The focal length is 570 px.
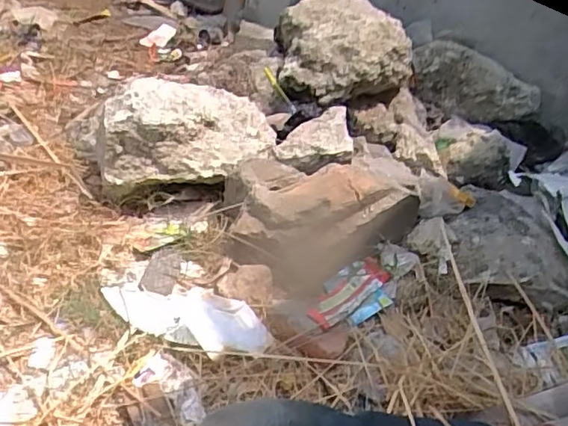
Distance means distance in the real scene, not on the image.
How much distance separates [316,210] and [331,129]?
26.2cm

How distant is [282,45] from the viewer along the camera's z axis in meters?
1.55

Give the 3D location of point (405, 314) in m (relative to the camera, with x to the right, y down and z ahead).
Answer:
(0.210, 0.175, 0.993)

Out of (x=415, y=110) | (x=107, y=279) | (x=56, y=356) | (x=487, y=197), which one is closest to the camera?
(x=56, y=356)

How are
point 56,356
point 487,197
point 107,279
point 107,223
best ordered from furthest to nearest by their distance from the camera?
point 487,197 → point 107,223 → point 107,279 → point 56,356

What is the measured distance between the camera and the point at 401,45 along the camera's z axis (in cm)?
133.3

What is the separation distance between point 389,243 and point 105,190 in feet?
1.84

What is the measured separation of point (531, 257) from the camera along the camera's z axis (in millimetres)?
1096

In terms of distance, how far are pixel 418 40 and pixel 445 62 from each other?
91 millimetres

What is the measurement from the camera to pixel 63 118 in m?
1.33

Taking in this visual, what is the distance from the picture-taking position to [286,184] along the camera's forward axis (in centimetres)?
108.0

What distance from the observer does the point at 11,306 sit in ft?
3.08

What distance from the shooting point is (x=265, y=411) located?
493 mm

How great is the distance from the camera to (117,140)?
1.05 metres

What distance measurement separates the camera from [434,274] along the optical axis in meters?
1.06

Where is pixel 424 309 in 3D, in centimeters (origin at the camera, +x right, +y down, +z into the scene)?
(24.4, 16.9, 100.0)

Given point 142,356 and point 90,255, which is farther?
point 90,255

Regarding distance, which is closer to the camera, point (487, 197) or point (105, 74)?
point (487, 197)

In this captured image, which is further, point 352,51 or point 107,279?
point 352,51

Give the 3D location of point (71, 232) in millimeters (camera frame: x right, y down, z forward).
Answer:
(-400, 36, 1082)

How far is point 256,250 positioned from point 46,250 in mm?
385

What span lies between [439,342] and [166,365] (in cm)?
45.2

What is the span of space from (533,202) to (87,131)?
3.183 ft
